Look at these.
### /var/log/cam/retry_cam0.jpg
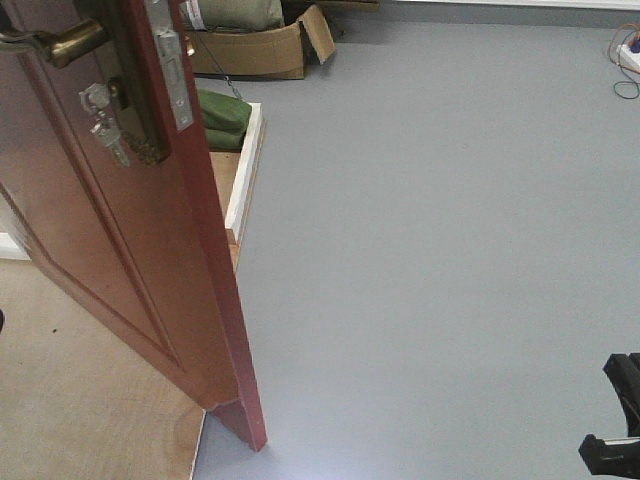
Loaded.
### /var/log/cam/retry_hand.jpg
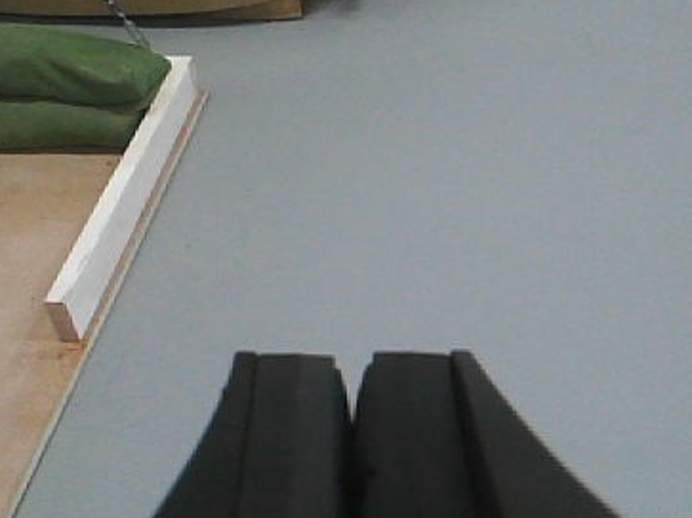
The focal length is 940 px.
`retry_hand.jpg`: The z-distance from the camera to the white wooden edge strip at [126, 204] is 5.0 feet.
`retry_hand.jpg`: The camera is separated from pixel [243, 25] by 6.8 feet.
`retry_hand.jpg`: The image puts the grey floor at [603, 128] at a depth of 5.5 feet.
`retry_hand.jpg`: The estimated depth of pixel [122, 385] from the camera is 4.4 feet.
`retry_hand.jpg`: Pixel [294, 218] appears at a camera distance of 5.1 feet.
